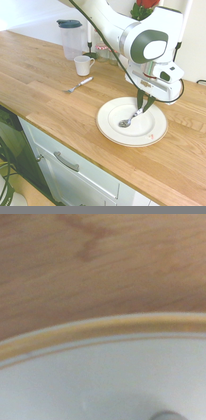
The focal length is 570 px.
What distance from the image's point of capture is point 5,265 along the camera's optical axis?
174 millimetres

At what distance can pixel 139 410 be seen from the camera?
6.16 inches

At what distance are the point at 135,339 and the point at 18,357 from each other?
0.103 feet

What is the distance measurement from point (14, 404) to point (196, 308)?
0.064 metres

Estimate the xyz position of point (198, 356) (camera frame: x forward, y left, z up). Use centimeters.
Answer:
(15.5, -2.5, -1.0)

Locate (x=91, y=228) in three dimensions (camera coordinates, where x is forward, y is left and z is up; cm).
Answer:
(17.6, 0.4, 2.7)

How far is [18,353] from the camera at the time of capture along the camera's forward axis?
151 millimetres

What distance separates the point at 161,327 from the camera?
15.4cm

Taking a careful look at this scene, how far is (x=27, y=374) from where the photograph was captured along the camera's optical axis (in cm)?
15.1

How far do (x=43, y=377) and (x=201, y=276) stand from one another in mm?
60

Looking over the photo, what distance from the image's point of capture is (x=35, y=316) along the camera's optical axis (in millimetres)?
175

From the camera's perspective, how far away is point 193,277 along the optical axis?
17.8cm

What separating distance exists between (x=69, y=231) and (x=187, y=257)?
3.7 centimetres

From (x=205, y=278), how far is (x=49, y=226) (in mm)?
50

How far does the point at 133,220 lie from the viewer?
6.96 inches

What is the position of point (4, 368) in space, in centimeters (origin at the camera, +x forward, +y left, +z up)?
(15.1, 2.6, -1.4)

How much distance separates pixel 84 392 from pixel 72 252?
0.046 meters

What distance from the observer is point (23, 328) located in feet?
0.575
